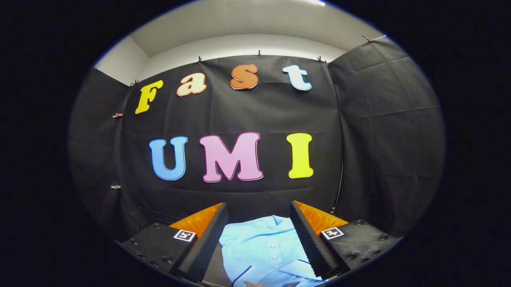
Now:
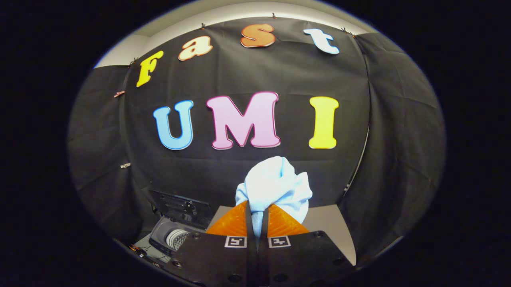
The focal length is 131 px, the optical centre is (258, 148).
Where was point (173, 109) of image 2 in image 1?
[169, 142]
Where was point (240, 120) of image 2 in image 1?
[228, 157]
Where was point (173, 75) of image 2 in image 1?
[171, 110]
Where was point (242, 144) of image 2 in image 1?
[229, 178]
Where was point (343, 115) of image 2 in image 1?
[317, 147]
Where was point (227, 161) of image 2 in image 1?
[216, 192]
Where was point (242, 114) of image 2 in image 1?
[229, 151]
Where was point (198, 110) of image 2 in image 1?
[191, 146]
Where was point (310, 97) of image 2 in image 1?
[287, 134]
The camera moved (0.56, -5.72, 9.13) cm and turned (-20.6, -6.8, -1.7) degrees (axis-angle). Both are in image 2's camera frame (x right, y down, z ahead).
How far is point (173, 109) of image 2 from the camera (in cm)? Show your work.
In image 1: (169, 142)
Lens distortion: too large to triangulate
Depth by eye ~ 62.4 cm
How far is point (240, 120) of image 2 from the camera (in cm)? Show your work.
In image 1: (228, 157)
Lens distortion: too large to triangulate
Depth by eye ~ 63.3 cm
